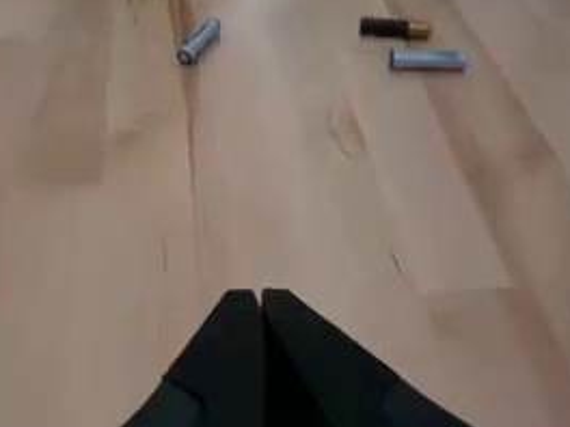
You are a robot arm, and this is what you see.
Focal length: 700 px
pixel (286, 182) vs pixel (206, 369) depth delta: 27.6 cm
depth reading for pixel (463, 257): 32.1 cm
distance from camera to pixel (24, 203): 33.4 cm
pixel (117, 63) camera depth: 42.4 cm
sensor-to-pixel (374, 417) distance: 6.8 cm
